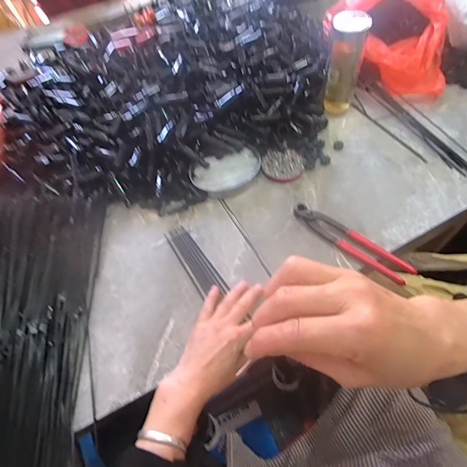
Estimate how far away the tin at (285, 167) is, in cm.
60.3
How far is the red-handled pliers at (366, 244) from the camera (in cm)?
50.9
